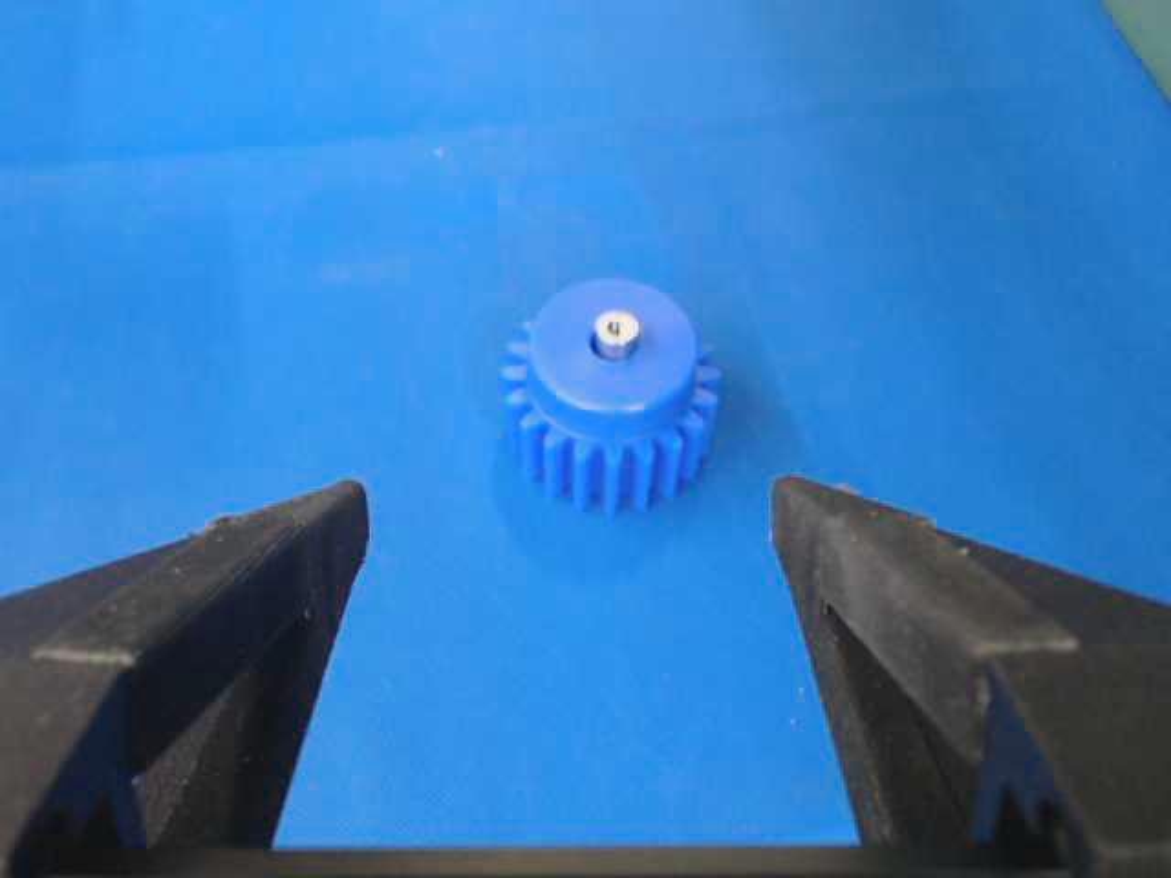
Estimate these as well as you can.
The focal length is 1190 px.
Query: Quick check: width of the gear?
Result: Roughly 62 mm.
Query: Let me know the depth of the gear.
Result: It's 326 mm away.
